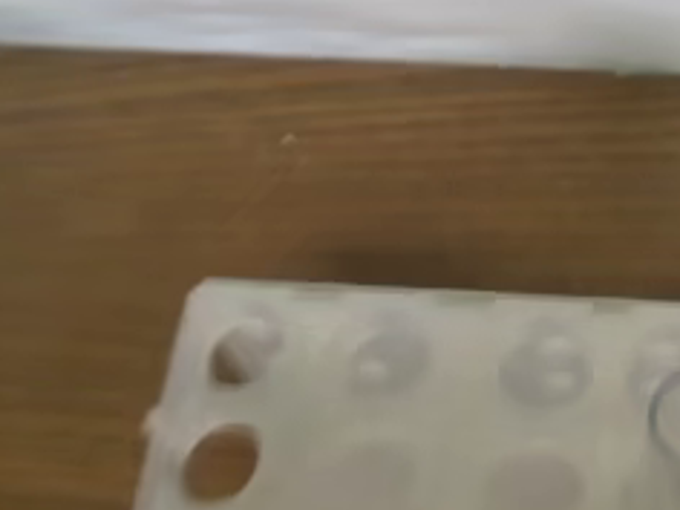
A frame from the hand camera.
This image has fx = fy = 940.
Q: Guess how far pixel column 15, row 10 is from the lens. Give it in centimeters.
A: 38.9 cm from the camera.
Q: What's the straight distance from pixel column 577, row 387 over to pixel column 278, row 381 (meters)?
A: Close to 0.062 m.
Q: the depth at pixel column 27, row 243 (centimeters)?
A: I'd estimate 35.0 cm.
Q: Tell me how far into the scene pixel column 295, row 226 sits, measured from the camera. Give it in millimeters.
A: The depth is 328 mm.
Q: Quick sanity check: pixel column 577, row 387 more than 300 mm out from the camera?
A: no
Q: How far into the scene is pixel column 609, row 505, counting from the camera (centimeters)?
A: Approximately 17.5 cm.
